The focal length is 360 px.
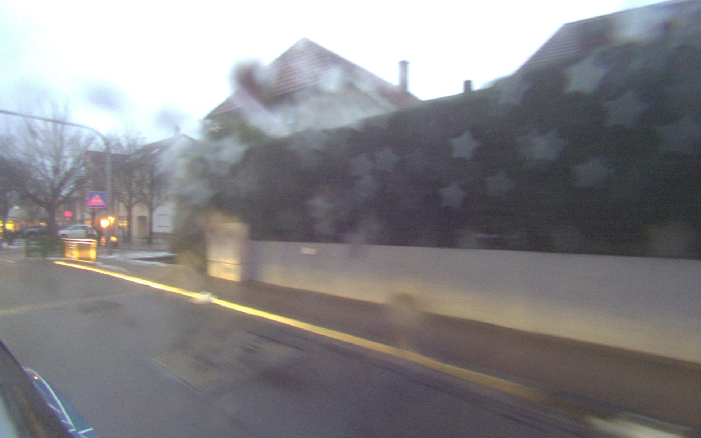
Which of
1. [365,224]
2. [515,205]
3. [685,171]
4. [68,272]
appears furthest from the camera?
[68,272]

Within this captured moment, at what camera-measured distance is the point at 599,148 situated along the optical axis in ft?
12.4

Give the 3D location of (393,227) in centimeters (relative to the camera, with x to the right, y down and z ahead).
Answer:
(78, 16, 591)

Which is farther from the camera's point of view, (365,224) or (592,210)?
(365,224)

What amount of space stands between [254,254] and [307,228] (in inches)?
82.7

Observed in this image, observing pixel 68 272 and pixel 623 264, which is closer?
pixel 623 264

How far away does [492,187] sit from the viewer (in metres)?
4.75

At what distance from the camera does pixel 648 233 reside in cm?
368

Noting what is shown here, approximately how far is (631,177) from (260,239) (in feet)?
23.2

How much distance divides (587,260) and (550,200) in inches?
29.2

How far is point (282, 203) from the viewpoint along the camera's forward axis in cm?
767

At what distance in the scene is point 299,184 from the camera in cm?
729

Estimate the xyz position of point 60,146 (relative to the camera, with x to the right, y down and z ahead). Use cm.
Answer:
(-1770, -432, 2263)

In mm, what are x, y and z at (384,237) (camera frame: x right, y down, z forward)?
(653, 321, 6054)

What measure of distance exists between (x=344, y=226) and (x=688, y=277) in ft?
15.2

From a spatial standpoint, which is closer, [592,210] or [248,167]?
[592,210]

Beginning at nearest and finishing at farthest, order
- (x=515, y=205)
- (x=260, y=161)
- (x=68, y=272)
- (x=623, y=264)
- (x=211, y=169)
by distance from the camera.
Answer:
(x=623, y=264), (x=515, y=205), (x=260, y=161), (x=211, y=169), (x=68, y=272)

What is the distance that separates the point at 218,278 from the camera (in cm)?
930

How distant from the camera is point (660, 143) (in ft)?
11.5

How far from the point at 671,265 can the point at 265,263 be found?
704 cm

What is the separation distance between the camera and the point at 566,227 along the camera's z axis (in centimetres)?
412

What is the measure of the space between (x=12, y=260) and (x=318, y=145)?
20.0 m

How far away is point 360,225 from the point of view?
252 inches
